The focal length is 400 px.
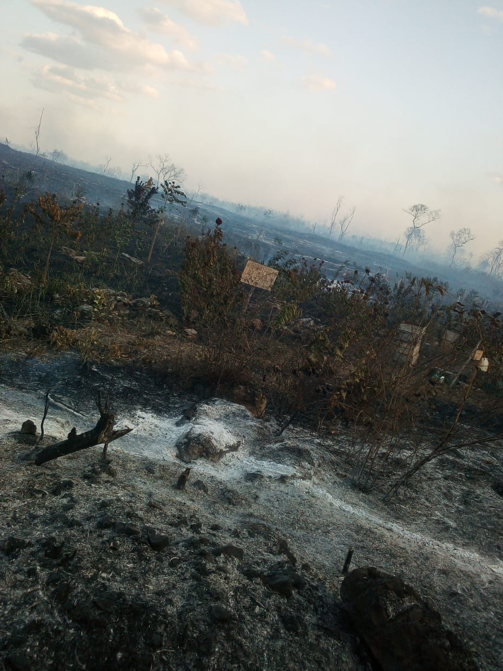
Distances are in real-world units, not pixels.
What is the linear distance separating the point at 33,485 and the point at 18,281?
534cm

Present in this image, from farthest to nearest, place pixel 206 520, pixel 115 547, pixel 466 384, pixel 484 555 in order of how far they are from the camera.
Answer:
pixel 466 384
pixel 484 555
pixel 206 520
pixel 115 547

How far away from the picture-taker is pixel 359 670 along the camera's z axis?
1.53 meters

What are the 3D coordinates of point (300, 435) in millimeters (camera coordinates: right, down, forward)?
(513, 1054, 4210)

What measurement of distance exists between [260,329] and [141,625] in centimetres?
695

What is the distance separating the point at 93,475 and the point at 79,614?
1099mm

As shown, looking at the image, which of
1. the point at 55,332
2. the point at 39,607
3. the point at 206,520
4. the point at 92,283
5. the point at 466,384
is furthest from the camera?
the point at 92,283

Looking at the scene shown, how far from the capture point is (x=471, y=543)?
2898 millimetres

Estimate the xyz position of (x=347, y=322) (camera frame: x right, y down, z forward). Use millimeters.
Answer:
(1762, -249, 7371)

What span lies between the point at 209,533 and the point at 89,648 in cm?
90

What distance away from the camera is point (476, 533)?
305 cm

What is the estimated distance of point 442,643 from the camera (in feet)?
4.88

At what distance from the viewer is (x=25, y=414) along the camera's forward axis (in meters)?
3.36

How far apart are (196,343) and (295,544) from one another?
15.3ft

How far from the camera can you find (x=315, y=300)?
42.1 feet

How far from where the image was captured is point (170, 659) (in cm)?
139

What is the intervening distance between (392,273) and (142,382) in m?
72.9

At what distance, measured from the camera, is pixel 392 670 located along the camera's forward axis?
4.77 ft

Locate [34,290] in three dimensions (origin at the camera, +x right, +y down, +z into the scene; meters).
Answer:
(-3.48, -0.73, 6.43)

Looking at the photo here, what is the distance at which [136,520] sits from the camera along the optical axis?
6.71ft

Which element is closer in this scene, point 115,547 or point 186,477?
point 115,547

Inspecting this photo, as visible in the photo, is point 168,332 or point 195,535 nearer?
point 195,535

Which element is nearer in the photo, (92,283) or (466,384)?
(466,384)
